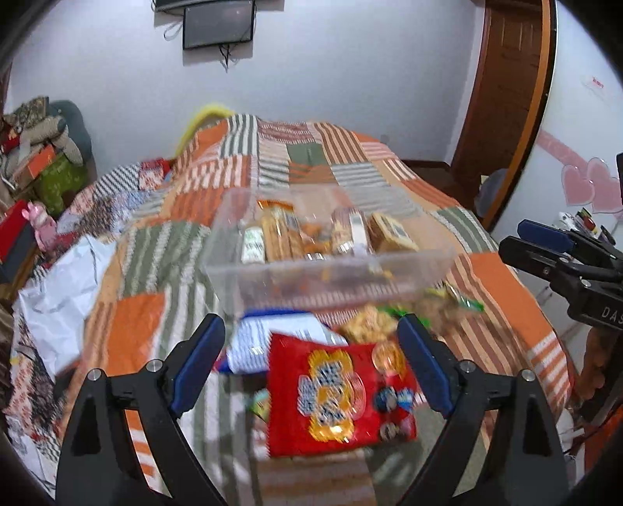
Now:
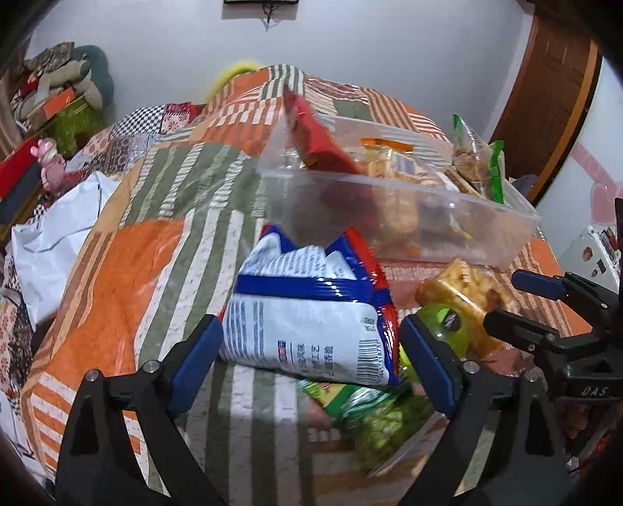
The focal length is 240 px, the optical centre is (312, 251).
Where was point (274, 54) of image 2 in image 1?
[236, 93]
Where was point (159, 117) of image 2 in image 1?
[135, 175]
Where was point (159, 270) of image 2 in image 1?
[152, 332]
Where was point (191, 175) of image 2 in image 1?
[166, 256]
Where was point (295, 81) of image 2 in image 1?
[249, 134]
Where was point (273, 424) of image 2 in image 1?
[231, 427]
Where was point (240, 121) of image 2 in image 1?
[203, 186]
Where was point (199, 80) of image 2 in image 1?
[170, 129]
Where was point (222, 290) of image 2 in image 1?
hidden
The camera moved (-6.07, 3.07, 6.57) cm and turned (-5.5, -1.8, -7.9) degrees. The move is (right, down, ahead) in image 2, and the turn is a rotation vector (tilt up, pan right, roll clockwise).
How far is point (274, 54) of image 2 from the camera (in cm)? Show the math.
Match in image 1: (236, 93)
Lens distortion: too large to triangulate
Depth by eye ≈ 101.3 cm
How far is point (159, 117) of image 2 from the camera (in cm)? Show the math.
Match in image 1: (135, 175)
Lens distortion: too large to triangulate
Depth by eye ≈ 63.4 cm
